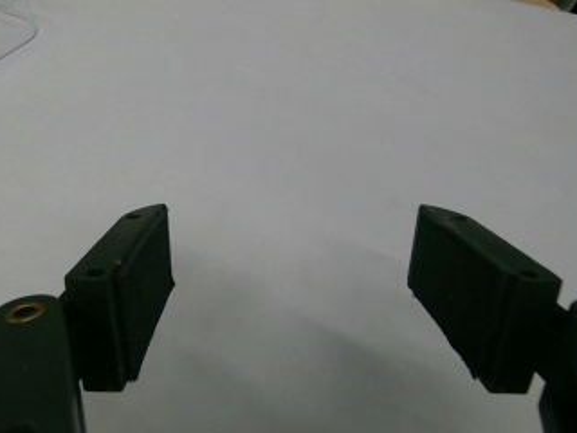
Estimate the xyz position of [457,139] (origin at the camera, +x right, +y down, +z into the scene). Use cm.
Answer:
(7.9, -3.6, 19.2)

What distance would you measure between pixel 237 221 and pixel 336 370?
0.199 feet

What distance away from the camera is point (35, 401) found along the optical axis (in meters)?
0.044

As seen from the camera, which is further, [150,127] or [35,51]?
[35,51]

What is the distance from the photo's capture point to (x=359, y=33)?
24.8 cm

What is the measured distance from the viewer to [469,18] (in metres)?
0.284

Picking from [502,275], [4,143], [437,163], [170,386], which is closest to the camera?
[502,275]

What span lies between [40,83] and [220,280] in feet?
0.445

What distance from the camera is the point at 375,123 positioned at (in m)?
0.191

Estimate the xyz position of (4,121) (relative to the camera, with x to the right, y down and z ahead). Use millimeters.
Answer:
(-121, -40, 156)

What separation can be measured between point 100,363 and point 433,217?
0.250ft

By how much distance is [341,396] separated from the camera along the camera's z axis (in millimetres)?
109

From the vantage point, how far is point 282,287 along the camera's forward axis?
127mm

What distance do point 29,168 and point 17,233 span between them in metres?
0.031

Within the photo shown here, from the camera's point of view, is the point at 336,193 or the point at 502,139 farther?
the point at 502,139

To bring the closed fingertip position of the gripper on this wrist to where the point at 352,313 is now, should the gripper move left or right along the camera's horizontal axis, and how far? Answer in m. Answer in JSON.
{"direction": "right", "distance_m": 0.020}

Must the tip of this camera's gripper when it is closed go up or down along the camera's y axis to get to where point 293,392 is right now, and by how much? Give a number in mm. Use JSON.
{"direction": "down", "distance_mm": 40}

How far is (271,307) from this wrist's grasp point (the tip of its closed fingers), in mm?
23

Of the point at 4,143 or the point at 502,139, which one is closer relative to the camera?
the point at 4,143

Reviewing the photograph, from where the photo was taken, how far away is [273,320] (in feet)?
0.393

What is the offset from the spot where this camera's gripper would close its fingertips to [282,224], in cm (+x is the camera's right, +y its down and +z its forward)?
(-0.2, -0.6, 3.1)

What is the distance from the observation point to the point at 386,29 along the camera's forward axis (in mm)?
257

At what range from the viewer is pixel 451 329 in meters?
0.087

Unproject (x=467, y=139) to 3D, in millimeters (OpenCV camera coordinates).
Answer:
(85, -36, 193)

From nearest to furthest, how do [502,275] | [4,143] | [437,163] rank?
[502,275], [4,143], [437,163]
